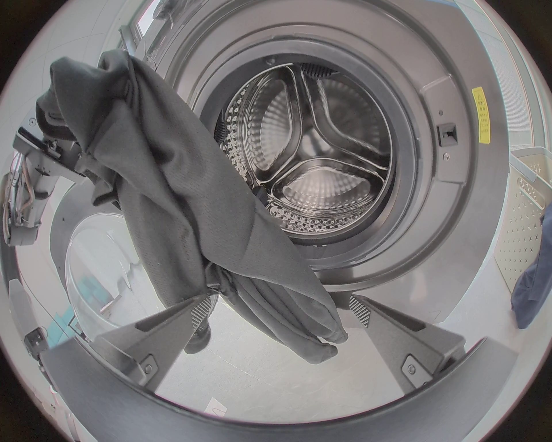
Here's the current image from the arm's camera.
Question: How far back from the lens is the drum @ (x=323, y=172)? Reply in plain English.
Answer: From the lens, the drum @ (x=323, y=172) is about 43.8 centimeters away.

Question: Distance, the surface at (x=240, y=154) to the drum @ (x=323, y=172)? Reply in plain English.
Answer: Going straight from the surface at (x=240, y=154) to the drum @ (x=323, y=172) covers 28.6 centimeters.

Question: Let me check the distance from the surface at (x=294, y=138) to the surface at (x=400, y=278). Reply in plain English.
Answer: The estimated distance from the surface at (x=400, y=278) to the surface at (x=294, y=138) is 41.8 centimeters.

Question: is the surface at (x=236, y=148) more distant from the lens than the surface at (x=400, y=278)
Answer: Yes

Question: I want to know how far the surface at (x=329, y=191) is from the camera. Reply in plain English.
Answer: The distance between the camera and the surface at (x=329, y=191) comes out to 46.2 centimeters.

